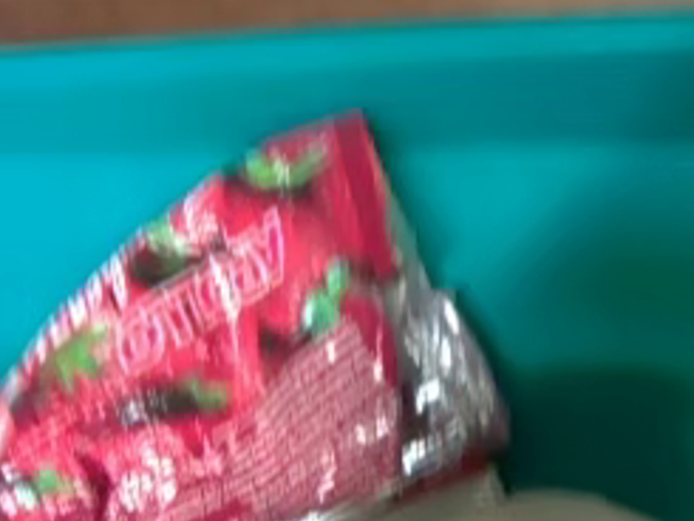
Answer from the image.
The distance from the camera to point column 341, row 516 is 14.1cm.
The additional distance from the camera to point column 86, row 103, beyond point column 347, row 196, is 2.7cm.
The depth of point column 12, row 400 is 15.5cm.
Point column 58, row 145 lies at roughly 18.2cm from the camera.
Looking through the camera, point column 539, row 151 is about 15.0cm away.
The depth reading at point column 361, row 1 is 16.6cm.
